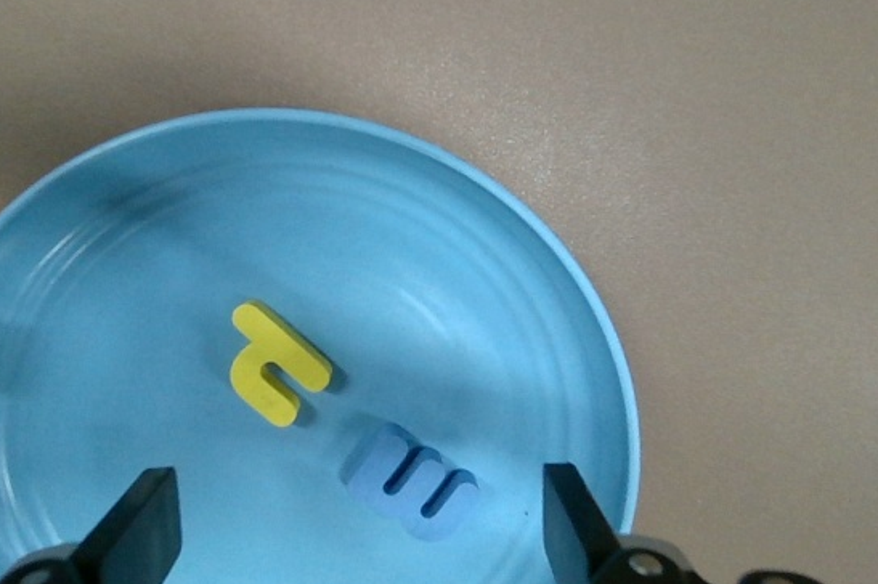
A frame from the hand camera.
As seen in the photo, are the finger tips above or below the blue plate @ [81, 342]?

Below

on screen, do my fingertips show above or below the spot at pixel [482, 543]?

Above

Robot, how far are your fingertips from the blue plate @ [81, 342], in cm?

Roughly 8.8 centimeters

